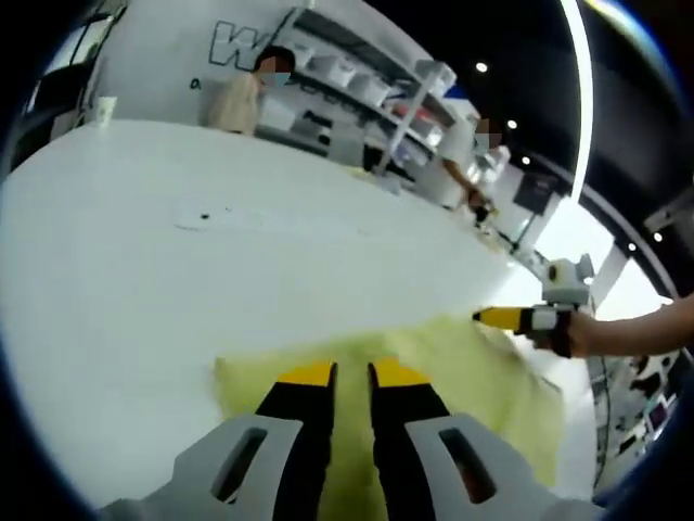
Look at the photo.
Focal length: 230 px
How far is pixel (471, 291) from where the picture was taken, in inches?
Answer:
Its depth is about 15.0 in.
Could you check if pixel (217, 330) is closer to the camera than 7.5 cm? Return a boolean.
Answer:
False
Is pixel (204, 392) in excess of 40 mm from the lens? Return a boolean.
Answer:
True
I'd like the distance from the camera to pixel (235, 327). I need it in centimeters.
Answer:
Pixel (235, 327) sits about 13.1 cm away.
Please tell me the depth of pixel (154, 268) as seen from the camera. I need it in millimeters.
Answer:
It's roughly 124 mm from the lens.
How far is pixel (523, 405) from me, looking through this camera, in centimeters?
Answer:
Depth: 16.8 cm.
